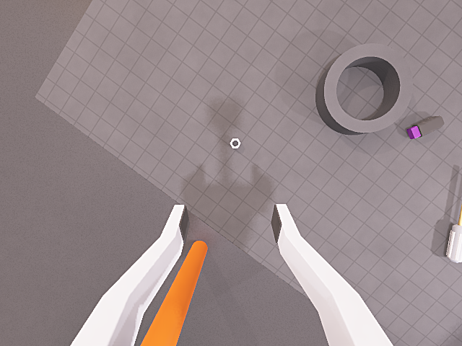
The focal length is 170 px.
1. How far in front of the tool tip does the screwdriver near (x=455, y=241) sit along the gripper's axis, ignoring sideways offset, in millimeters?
47
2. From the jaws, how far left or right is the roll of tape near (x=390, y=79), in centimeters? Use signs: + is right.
20.5
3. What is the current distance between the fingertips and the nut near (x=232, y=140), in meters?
0.132
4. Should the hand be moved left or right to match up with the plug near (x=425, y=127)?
right
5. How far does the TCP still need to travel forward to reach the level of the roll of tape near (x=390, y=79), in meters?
0.157
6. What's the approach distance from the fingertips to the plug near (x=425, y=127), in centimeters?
12.7
